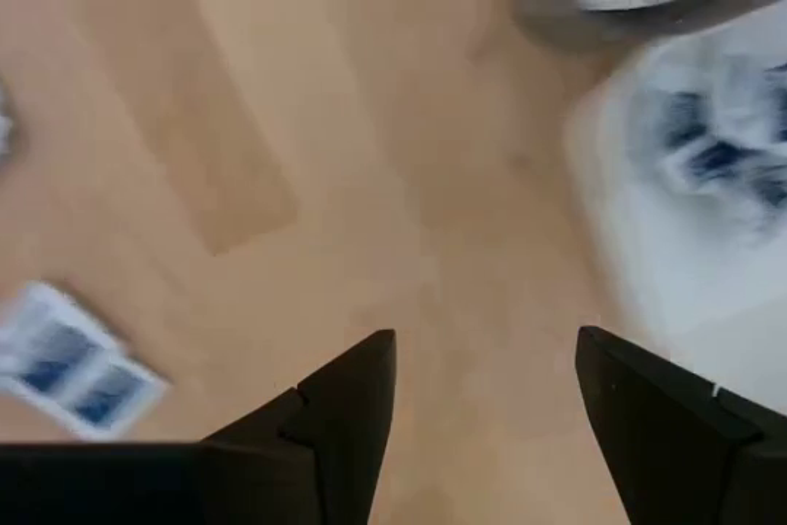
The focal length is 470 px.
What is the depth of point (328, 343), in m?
0.23
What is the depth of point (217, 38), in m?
0.19
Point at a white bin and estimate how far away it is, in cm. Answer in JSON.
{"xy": [742, 131], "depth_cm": 20.1}
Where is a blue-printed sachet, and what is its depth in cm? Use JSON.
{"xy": [72, 375], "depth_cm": 22.0}
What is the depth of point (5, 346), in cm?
21.5
